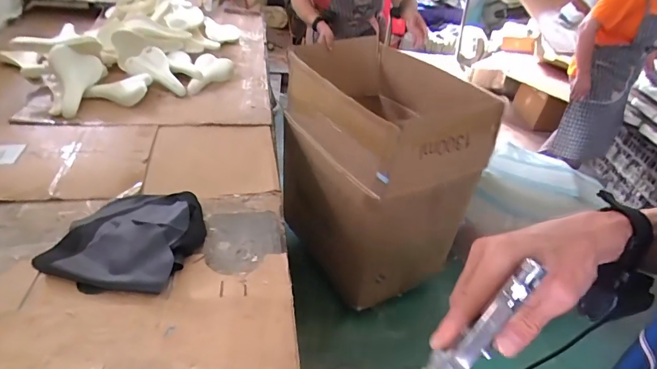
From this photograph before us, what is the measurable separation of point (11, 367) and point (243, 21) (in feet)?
7.436

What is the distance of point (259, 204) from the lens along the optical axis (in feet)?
3.489

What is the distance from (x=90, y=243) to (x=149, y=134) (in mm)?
545

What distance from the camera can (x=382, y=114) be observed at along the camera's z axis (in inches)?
78.96

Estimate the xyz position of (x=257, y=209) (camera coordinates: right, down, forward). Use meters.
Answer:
(-0.190, 0.066, 1.049)

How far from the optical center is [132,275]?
0.764 meters

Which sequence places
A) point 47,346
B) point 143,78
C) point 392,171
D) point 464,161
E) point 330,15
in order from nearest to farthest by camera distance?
point 47,346 → point 392,171 → point 464,161 → point 143,78 → point 330,15

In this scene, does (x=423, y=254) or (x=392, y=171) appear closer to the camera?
(x=392, y=171)

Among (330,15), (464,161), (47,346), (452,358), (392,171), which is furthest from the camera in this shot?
(330,15)

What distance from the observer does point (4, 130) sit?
1231mm

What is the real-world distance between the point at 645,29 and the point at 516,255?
227.5cm

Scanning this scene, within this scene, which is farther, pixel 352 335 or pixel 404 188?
pixel 352 335

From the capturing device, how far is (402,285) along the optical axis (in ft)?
5.345

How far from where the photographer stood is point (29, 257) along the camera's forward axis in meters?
0.813

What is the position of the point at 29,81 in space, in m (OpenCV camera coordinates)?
(-1.155, -0.397, 1.518)

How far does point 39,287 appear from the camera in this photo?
2.450 ft

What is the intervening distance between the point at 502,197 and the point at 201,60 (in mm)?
1484

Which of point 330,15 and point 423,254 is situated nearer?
point 423,254

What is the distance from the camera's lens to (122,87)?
1.408 metres

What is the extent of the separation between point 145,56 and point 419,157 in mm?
1159

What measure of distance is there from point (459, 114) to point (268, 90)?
0.843 metres

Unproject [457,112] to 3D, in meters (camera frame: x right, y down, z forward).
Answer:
(0.396, -0.220, 1.208)

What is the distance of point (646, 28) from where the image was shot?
191.5 centimetres
